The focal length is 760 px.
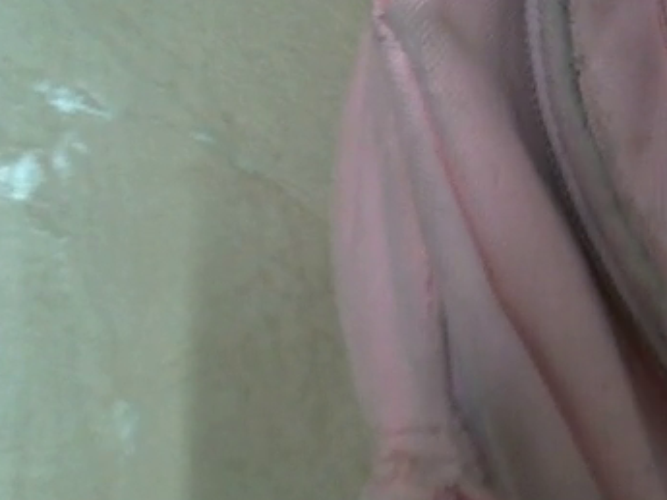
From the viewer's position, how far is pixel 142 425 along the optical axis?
0.531 ft

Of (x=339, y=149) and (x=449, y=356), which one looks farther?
(x=339, y=149)

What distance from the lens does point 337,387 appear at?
165mm

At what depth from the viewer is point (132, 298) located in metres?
0.160

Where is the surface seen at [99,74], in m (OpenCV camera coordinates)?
(-0.045, -0.034, 0.157)

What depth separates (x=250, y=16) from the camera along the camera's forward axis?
0.159 metres

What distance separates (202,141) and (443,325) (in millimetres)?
73

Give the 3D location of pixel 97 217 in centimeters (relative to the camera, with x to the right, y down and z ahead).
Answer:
(-4.6, -0.6, 15.9)

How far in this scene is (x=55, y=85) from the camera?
0.514ft

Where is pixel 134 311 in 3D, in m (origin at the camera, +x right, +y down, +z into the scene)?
(-0.040, 0.013, 0.160)

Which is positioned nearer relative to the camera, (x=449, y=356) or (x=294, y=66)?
(x=449, y=356)

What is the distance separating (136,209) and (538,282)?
8.6cm

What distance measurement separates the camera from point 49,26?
0.156 metres

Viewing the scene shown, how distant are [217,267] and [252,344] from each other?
1.8cm

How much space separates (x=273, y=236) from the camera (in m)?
0.162

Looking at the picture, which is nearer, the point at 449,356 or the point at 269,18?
the point at 449,356

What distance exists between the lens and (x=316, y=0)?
160 mm

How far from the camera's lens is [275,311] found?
0.534ft

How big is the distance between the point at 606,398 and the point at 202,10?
10.8 cm

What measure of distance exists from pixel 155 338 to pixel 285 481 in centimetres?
4.1

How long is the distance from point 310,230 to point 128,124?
41mm
